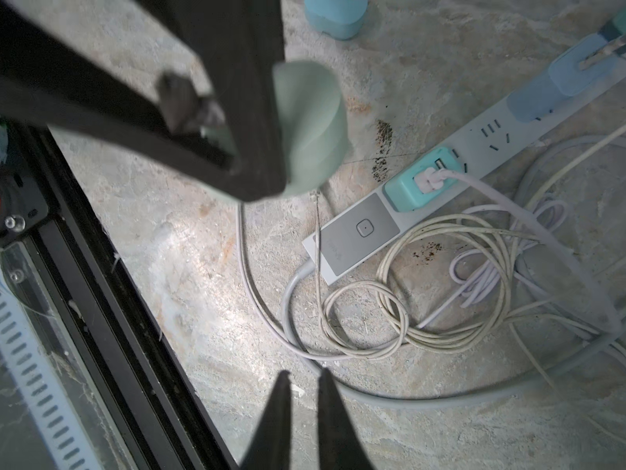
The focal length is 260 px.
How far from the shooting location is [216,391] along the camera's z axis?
256 mm

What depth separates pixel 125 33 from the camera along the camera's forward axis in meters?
0.260

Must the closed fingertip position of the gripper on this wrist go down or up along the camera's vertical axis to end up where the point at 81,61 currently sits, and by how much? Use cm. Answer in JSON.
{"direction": "up", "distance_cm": 8.1}

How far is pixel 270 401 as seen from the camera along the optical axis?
77mm

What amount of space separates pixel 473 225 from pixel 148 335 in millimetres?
334

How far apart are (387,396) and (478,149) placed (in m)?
0.225

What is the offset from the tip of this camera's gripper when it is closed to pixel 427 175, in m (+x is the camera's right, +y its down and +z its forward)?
(0.077, -0.085, 0.075)

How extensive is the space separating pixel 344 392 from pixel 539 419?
18.3 cm

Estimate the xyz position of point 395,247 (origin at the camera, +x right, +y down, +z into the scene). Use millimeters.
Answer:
(71, 10, 233)

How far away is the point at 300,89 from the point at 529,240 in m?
0.267

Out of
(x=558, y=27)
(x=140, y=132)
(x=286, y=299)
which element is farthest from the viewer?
(x=558, y=27)

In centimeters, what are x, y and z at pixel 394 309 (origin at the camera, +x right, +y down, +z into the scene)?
(7.8, 6.7, 25.9)

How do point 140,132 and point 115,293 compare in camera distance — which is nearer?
point 140,132

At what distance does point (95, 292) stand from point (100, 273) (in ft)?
0.067

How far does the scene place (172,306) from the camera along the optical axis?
25.7 cm

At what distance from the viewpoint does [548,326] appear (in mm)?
262

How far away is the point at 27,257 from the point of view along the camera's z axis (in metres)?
0.253

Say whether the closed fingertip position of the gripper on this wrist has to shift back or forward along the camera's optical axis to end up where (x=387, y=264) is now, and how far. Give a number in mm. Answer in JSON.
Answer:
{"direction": "forward", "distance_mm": 143}

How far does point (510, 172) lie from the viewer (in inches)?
10.36

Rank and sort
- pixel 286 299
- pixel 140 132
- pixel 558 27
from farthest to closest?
1. pixel 558 27
2. pixel 286 299
3. pixel 140 132

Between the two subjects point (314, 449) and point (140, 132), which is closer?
point (140, 132)

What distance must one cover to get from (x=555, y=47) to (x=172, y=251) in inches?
16.42

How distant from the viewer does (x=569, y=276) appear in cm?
26.3

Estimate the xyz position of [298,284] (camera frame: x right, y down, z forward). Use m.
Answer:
(-0.014, 0.045, 0.258)

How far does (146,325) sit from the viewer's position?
266 mm

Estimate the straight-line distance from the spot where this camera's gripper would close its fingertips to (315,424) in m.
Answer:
0.201
